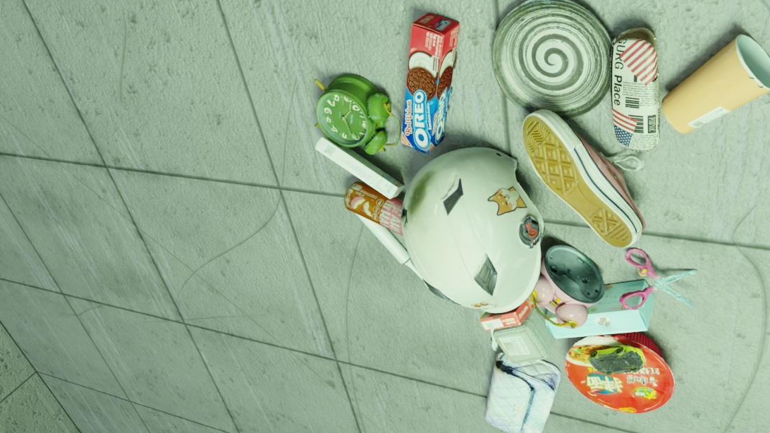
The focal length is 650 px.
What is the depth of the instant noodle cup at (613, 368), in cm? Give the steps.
Edges: (566, 374), (673, 374)
Physical size ≈ 19.3 cm
Size in the image = 673 - 566 = 107 px
Distance from the camera = focal length * physical size / size in the image = 650 * 19.3 / 107 = 117.2 cm
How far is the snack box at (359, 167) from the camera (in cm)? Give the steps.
Edges: (318, 140), (399, 194)
Physical size ≈ 17.0 cm
Size in the image = sqrt((399 - 318)^2 + (194 - 140)^2) = 97 px
Distance from the camera = focal length * physical size / size in the image = 650 * 17.0 / 97 = 113.9 cm
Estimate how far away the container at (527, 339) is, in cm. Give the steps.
Edges: (497, 347), (544, 322)
Physical size ≈ 9.7 cm
Size in the image = sqrt((544 - 497)^2 + (347 - 322)^2) = 53 px
Distance from the camera = focal length * physical size / size in the image = 650 * 9.7 / 53 = 119.0 cm
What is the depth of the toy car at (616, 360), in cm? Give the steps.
Edges: (589, 362), (644, 357)
Physical size ≈ 9.3 cm
Size in the image = sqrt((644 - 589)^2 + (362 - 357)^2) = 55 px
Distance from the camera = focal length * physical size / size in the image = 650 * 9.3 / 55 = 109.9 cm
